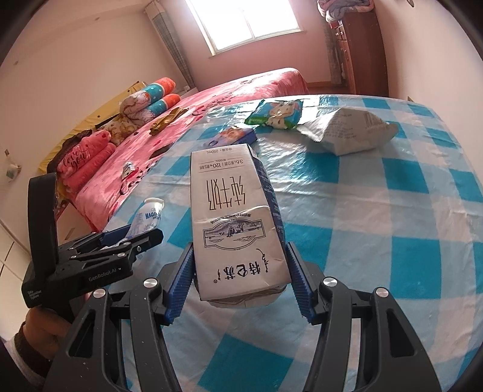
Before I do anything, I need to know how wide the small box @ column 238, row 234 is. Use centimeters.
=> Somewhere near 5.5 cm.
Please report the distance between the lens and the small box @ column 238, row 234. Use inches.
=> That's 4.3 in.
